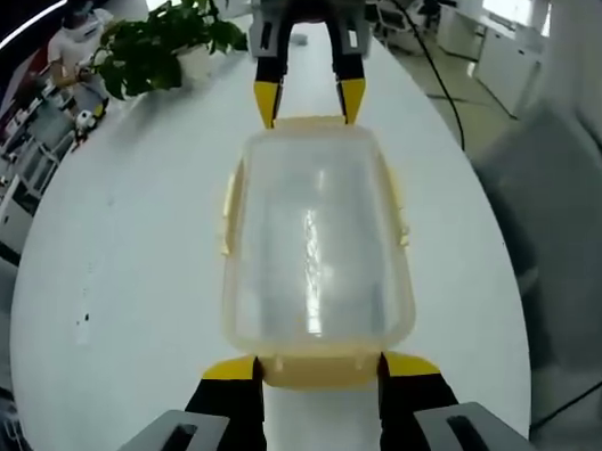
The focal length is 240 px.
**Say the depth of the yellow end latch at (318, 370). In m, please. Reply in plain English.**
0.105 meters.

**Say the depth of the spot at pixel (507, 136). In m, please. Reply in plain English.**
0.222 meters.

**Say the depth of the long white table at (119, 254). In m, please. Reply in plain English.**
0.282 meters.

**Say the depth of the spot at pixel (140, 165). In m, please. Reply in plain English.**
0.376 meters.

**Say the depth of the spot at pixel (120, 164). In m, please. Reply in plain English.**
0.398 meters.

